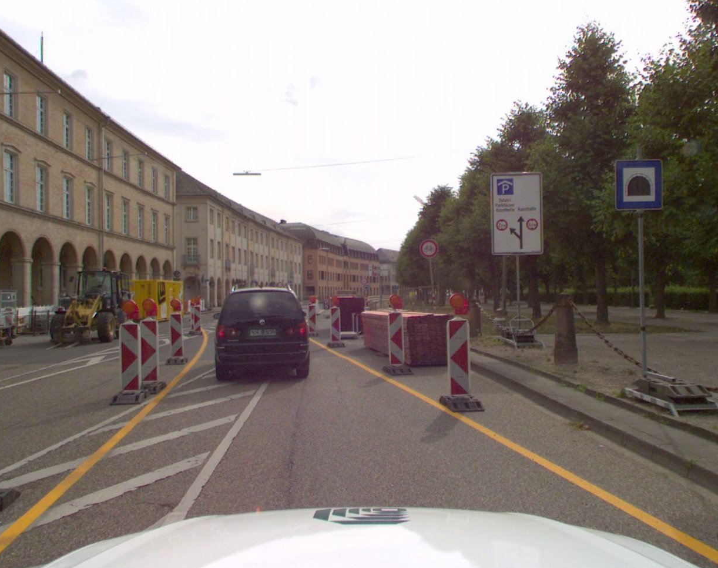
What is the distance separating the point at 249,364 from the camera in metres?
9.70

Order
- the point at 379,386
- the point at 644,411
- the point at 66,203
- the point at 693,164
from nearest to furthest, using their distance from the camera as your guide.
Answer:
the point at 644,411, the point at 379,386, the point at 693,164, the point at 66,203

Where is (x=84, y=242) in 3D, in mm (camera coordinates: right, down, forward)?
(-17500, -2550, 35910)

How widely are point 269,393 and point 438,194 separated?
1936 inches

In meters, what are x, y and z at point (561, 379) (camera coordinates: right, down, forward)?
(3.03, 1.42, 8.61)

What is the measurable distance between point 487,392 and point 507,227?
668 centimetres

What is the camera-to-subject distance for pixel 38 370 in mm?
12751

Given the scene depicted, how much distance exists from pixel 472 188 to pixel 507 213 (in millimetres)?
20732

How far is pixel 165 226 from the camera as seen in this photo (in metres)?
51.6

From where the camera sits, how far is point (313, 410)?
24.7ft

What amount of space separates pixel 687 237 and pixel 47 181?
33.6m

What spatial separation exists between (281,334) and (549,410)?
461 cm

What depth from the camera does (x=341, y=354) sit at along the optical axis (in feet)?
48.6

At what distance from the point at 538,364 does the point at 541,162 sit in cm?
1215

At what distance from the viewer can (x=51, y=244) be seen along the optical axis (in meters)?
31.7

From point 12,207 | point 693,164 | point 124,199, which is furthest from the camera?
point 124,199

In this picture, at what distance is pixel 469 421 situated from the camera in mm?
6809

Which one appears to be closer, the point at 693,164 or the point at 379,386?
the point at 379,386

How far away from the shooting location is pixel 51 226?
31.7 meters

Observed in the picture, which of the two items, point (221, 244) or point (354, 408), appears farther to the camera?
point (221, 244)

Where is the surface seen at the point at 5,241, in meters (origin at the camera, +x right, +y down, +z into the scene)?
(-20.04, -2.34, 31.93)

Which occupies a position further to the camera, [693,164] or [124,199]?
[124,199]

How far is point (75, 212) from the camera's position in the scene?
3470 centimetres
